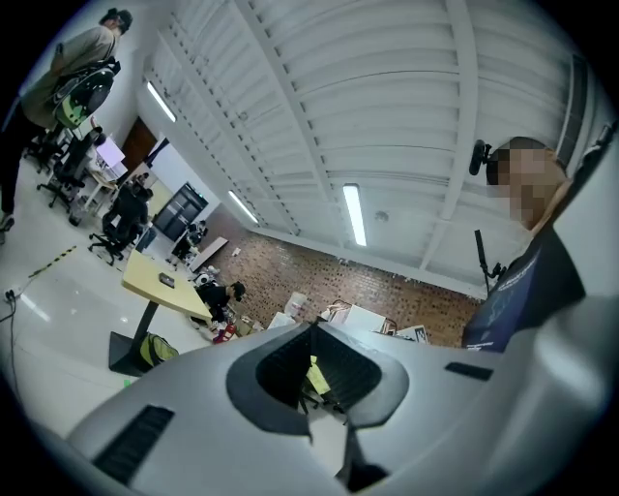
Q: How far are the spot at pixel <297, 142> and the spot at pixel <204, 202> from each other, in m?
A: 8.42 m
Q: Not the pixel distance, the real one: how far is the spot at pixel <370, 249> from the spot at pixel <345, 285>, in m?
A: 0.95 m
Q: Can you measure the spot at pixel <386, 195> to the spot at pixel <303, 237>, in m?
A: 2.51 m
